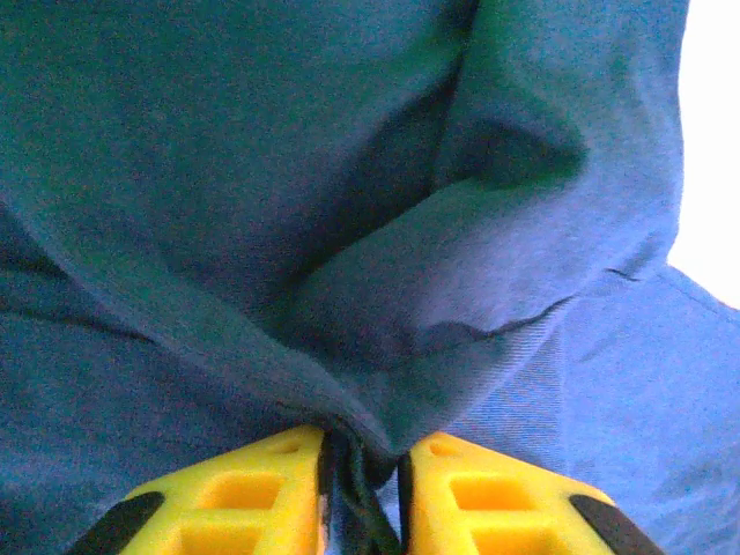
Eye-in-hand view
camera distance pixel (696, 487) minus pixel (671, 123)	130 mm
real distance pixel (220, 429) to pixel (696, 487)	255 mm
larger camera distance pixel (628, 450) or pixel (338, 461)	pixel (628, 450)
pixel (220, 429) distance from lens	104 mm
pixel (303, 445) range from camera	81 mm
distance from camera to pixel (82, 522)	102 mm
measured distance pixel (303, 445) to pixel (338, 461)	10 mm
